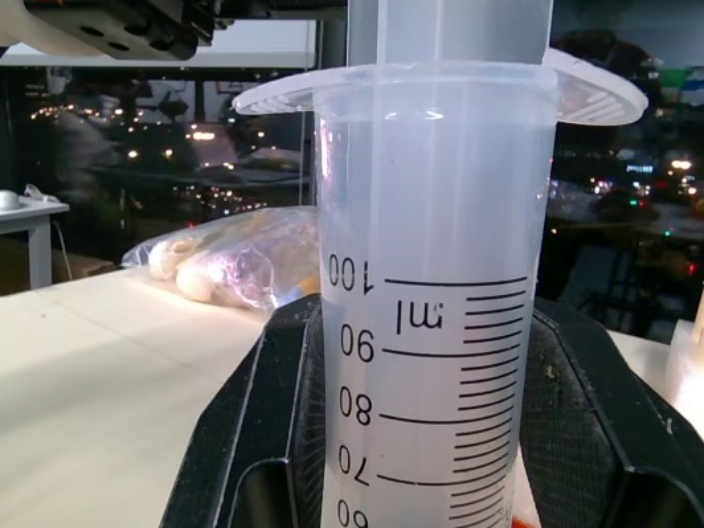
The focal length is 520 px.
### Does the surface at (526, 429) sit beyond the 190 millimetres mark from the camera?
no

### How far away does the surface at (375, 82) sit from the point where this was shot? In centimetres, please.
It's roughly 6.9 centimetres from the lens.

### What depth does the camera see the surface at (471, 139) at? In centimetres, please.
The depth is 6.8 centimetres.

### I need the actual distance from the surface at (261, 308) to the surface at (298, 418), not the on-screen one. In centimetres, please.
About 52.4 centimetres.

